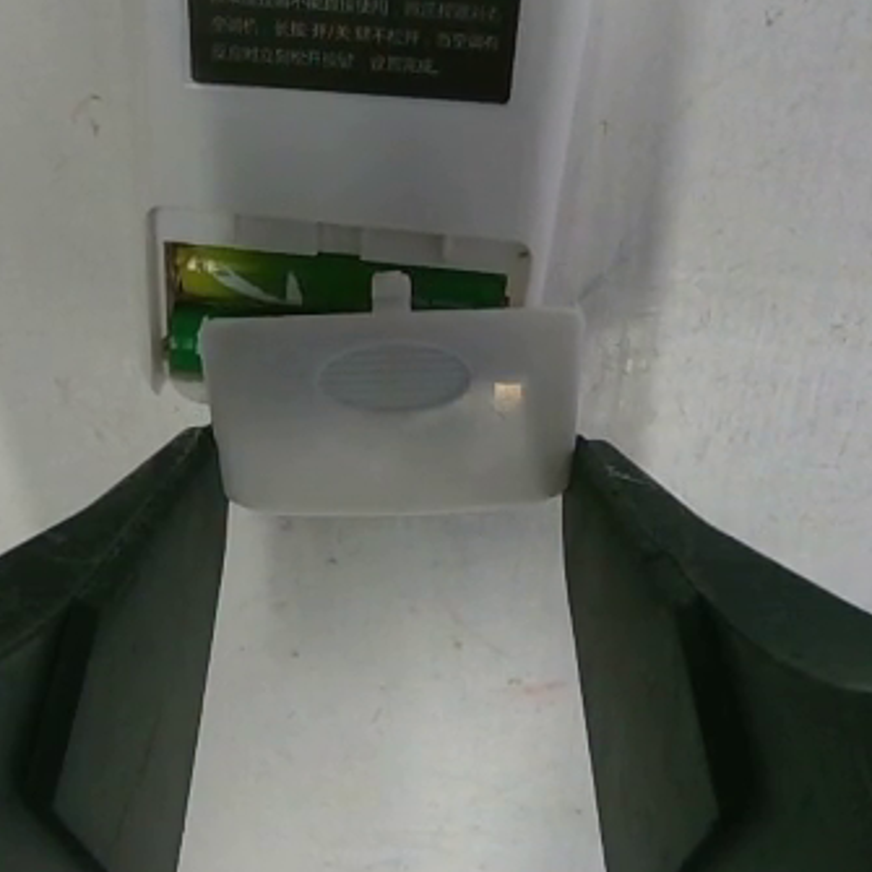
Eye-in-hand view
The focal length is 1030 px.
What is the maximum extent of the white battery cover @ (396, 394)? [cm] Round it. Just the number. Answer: 5
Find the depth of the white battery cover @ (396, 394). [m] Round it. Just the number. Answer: 0.13
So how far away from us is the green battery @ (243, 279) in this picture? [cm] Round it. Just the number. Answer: 13
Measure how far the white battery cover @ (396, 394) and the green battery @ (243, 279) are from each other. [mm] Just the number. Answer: 25
